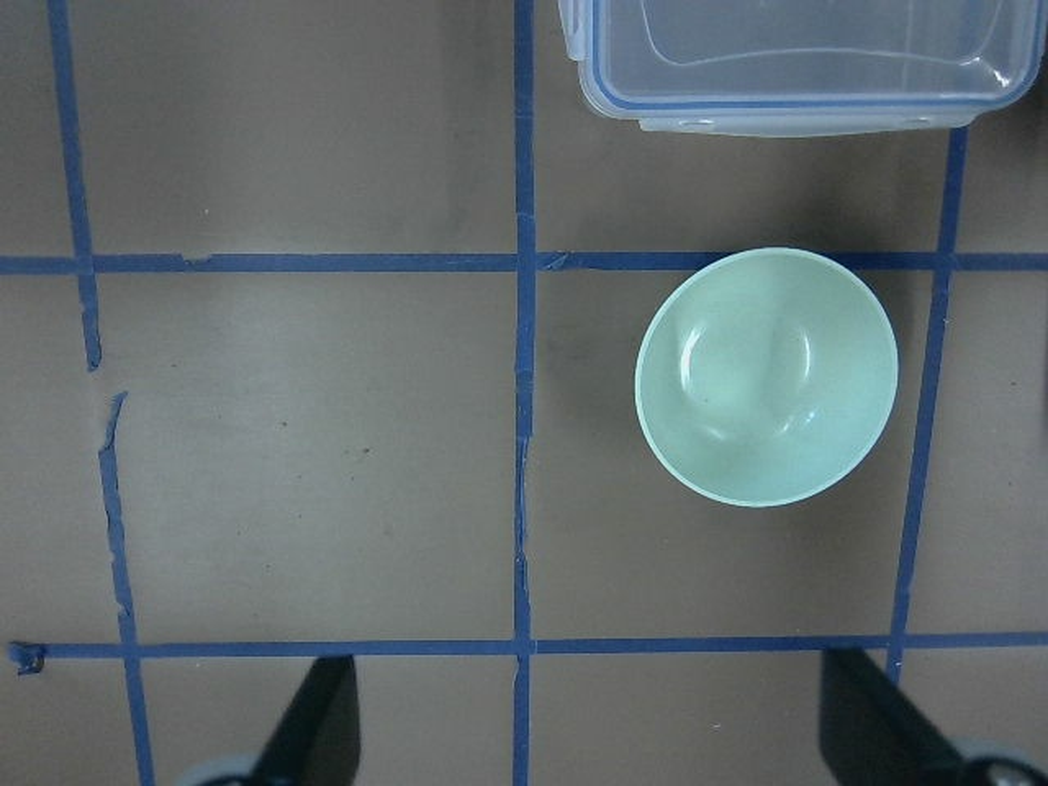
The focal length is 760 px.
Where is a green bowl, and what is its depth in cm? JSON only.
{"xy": [765, 380], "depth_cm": 44.3}
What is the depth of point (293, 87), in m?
0.41
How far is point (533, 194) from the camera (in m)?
0.42
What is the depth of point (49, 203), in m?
0.42
